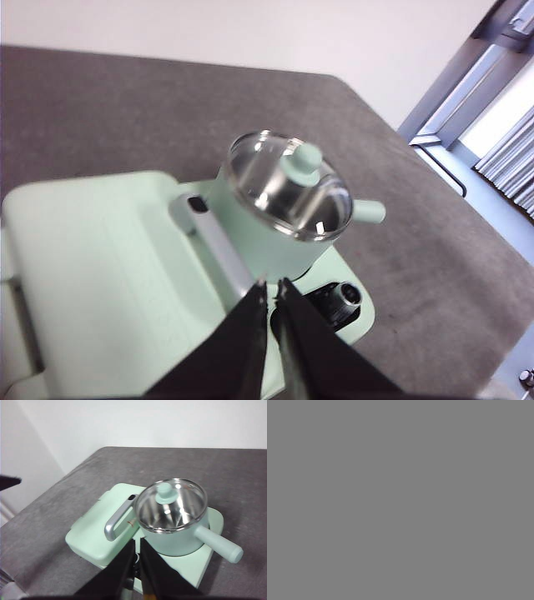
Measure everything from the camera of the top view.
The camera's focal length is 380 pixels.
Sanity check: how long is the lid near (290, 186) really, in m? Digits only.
0.152

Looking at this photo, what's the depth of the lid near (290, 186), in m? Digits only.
0.401

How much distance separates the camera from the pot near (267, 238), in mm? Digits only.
372

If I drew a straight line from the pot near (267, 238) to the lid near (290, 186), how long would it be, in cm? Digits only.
6.4

